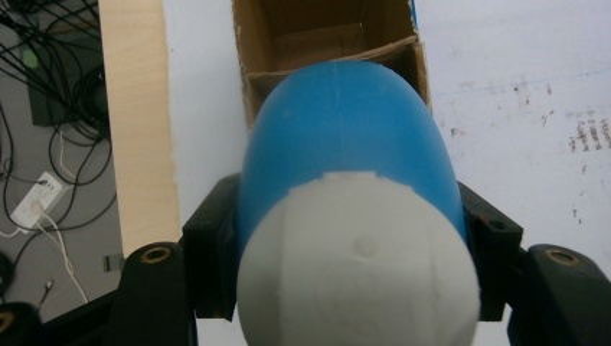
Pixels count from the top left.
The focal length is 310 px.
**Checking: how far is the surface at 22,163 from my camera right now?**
109.8 cm.

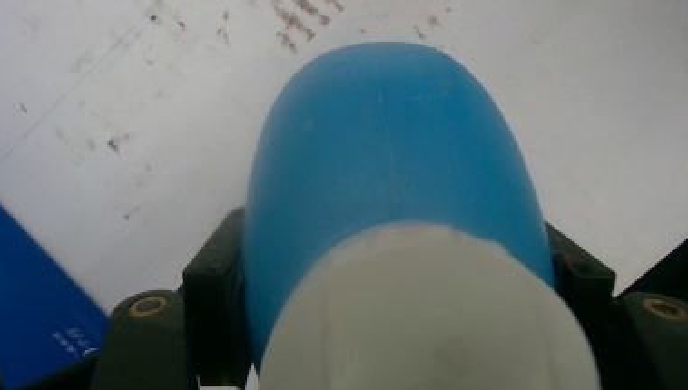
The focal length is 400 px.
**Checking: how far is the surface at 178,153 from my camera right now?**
22.7 cm.

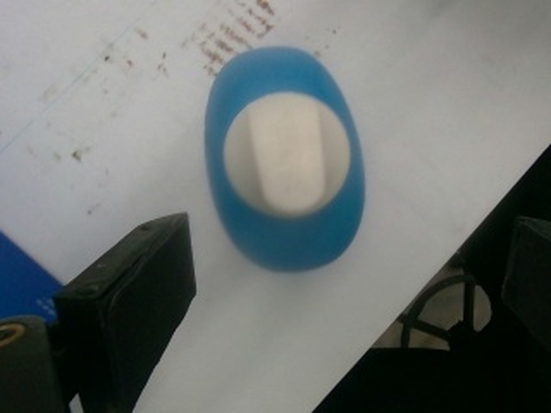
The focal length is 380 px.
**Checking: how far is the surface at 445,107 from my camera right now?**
28.8 cm.

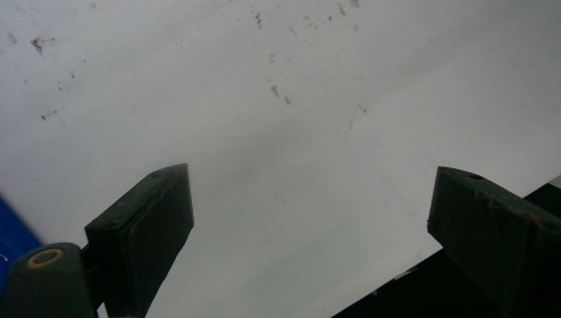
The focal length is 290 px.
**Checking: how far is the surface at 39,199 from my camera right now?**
18.3 cm.

